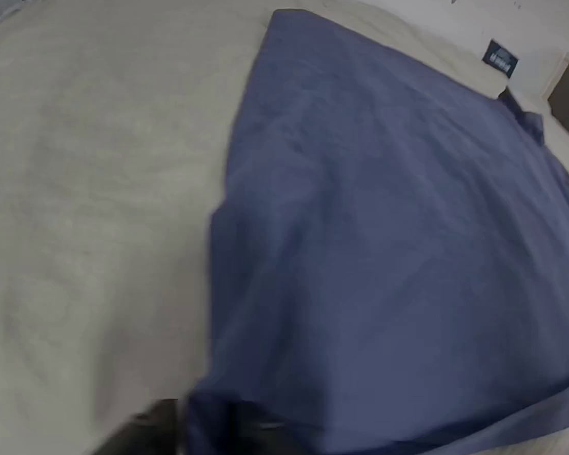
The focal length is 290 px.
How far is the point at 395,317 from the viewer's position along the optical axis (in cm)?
17.8

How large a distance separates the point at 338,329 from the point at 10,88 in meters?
0.368

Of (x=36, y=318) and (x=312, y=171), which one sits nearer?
(x=36, y=318)

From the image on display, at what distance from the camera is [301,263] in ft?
0.570

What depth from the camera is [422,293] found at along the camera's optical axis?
19.3 centimetres

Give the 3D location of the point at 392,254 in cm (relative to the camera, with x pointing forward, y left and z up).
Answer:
(20.1, -7.7, -1.7)

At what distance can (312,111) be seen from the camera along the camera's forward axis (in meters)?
0.254

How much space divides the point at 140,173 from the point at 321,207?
11.8cm

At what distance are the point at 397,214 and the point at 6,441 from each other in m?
0.282

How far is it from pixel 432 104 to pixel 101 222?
396 mm

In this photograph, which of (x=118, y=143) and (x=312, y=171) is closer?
(x=118, y=143)

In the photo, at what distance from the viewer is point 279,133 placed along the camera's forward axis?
0.739 ft

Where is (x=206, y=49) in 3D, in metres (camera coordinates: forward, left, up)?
(0.268, 0.069, 0.190)

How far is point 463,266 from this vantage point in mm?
217

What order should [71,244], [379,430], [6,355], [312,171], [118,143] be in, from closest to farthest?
[6,355] → [71,244] → [379,430] → [118,143] → [312,171]

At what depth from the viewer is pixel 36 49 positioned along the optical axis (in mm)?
240

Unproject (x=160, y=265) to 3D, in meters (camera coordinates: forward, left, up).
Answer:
(0.129, 0.059, -0.017)

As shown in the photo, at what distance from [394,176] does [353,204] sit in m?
0.061

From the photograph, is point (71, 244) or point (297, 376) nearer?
point (71, 244)

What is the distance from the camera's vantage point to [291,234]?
0.592 feet

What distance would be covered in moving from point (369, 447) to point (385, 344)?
0.063 m

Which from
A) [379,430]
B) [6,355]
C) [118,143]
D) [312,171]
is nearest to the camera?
[6,355]

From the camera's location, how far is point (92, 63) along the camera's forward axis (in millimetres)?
224
